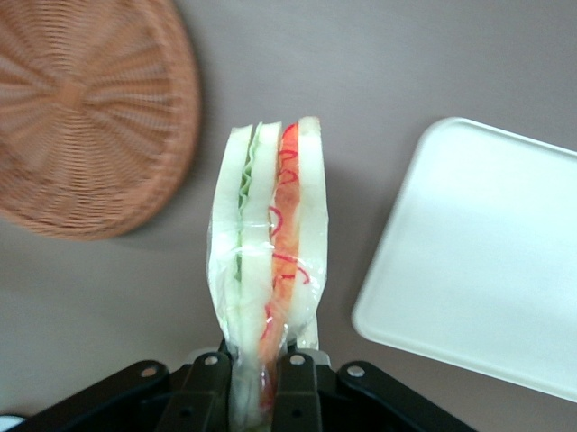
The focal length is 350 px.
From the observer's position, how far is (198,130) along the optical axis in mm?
370

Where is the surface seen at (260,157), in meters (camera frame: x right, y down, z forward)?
(-0.014, -0.029, 0.158)

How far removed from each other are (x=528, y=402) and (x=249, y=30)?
0.536 metres

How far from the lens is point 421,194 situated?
1.200ft

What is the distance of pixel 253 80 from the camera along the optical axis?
35.1 centimetres

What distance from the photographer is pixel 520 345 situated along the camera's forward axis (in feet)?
1.328

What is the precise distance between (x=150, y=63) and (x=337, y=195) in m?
0.231

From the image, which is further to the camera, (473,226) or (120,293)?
(120,293)

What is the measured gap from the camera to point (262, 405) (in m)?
0.117

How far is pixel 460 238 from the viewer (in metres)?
0.375

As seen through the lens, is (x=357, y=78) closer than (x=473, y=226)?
Yes

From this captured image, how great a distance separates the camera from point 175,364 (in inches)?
18.49

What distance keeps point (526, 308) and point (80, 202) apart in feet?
1.691

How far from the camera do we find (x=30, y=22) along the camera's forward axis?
0.345 metres

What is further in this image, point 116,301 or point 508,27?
point 116,301

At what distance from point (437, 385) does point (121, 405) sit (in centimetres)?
44.0

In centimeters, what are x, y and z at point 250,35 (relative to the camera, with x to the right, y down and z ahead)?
(-4.0, -18.1, 33.9)

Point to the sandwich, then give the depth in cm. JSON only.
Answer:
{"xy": [269, 261], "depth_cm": 13.2}
